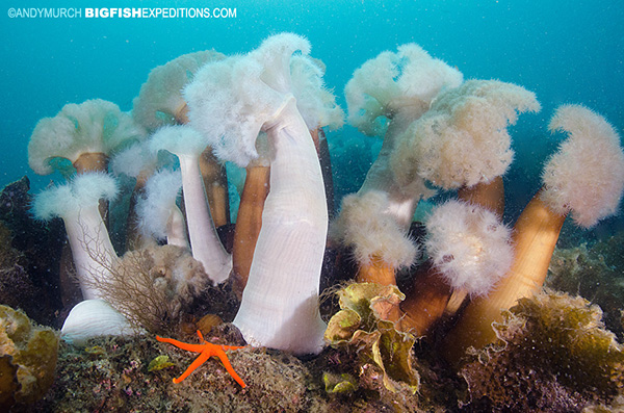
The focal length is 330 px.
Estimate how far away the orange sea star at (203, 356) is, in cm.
39.3
